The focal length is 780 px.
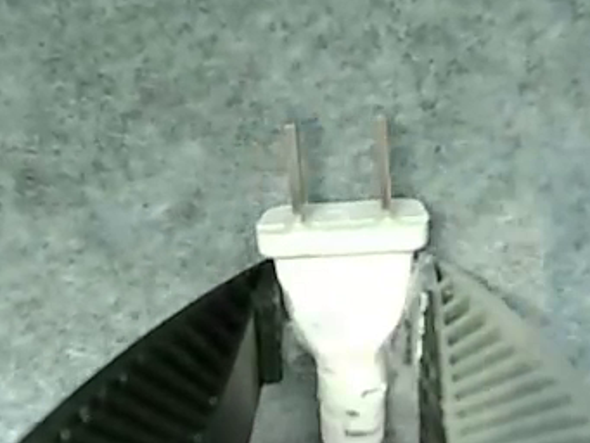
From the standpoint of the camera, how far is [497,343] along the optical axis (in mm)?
105

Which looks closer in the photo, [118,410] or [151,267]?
[118,410]

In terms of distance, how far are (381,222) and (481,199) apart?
0.01 metres

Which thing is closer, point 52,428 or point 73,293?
point 52,428

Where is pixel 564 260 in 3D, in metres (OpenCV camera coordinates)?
(0.039, 0.006, 0.111)

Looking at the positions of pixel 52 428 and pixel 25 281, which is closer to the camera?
pixel 52 428

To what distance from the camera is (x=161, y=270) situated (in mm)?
117

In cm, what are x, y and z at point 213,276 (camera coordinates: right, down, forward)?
(-1.2, 0.8, 11.6)

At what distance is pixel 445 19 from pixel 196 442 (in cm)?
6.2

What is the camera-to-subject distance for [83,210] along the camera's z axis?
0.12 metres

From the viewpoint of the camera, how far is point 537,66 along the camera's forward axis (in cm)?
10.3

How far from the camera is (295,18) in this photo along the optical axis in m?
0.10

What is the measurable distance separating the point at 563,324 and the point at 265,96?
5.4cm

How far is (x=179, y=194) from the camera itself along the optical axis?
11.3cm

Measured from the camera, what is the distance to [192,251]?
115 millimetres

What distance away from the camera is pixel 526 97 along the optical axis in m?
0.10

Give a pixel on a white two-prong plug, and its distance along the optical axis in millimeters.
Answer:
[339,231], 109 millimeters

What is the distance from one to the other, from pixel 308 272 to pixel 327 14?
3.7 centimetres
